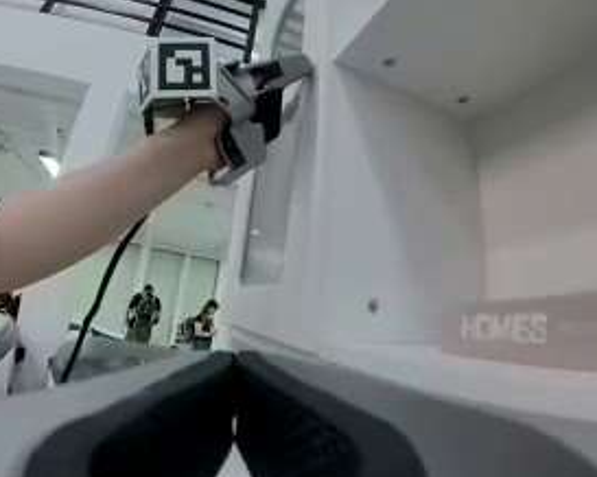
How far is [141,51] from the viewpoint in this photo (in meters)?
1.680

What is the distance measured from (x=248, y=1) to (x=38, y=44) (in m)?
1.702

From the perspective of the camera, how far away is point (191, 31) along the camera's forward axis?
6.791ft

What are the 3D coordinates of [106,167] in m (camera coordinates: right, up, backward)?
(-0.178, 0.064, -0.268)

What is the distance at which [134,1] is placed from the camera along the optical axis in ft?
6.052

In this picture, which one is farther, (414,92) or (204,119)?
(414,92)

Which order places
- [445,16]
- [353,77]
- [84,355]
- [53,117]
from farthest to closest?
1. [53,117]
2. [84,355]
3. [353,77]
4. [445,16]

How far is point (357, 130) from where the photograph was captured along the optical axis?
358mm

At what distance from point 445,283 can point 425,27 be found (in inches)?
11.00

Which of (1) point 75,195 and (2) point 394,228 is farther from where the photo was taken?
(2) point 394,228

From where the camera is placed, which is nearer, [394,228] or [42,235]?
[42,235]

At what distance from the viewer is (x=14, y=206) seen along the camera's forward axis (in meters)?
0.233

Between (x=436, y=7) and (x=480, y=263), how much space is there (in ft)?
1.005

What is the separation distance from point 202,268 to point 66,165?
4.263 metres

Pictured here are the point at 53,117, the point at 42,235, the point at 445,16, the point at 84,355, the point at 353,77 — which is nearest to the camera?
the point at 42,235

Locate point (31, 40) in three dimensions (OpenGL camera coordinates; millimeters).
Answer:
(-1598, 1187, -1368)

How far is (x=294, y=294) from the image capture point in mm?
328

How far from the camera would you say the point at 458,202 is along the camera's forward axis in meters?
0.417

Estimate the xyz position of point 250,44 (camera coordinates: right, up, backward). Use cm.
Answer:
(-32.8, 147.5, -223.5)

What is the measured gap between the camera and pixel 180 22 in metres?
2.059

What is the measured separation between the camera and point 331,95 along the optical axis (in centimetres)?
35.1

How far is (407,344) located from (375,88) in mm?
294

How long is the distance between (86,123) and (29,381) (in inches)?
54.59
